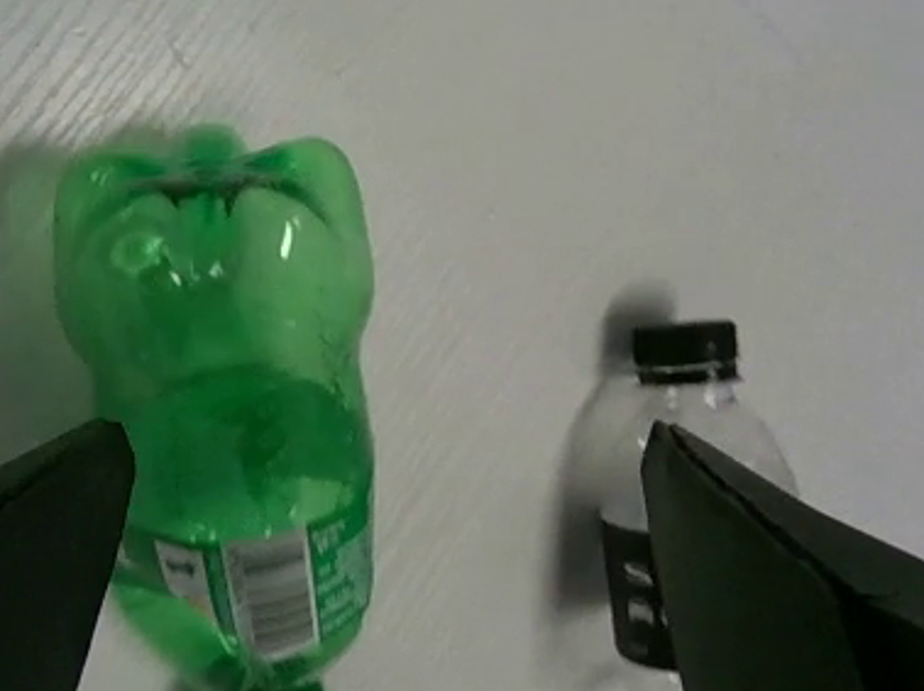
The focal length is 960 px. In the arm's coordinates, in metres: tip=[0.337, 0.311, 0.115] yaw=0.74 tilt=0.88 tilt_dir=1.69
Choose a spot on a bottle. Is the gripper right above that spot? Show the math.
Bottle: at (213, 269)
Going straight down, the gripper lands at: (283, 396)
Gap right in the picture ≈ -0.013 m
Gap up in the picture ≈ 0.024 m
Picture right, in the arm's axes = (cos(yaw), sin(yaw)) = (cos(0.74), sin(0.74)) = (0.738, 0.674)
Picture up, in the arm's axes = (-sin(yaw), cos(yaw)) = (-0.674, 0.738)
Move = gap right × picture right + gap up × picture up = -0.013 × (0.738, 0.674) + 0.024 × (-0.674, 0.738) = (-0.026, 0.009) m
Goal = tip + move = (0.337, 0.311) + (-0.026, 0.009) = (0.311, 0.320) m
Distance to move = √((-0.026)² + 0.009²) = 0.028 m
Lined up (within 0.02 m)? 0.028 ≥ 0.02, so no
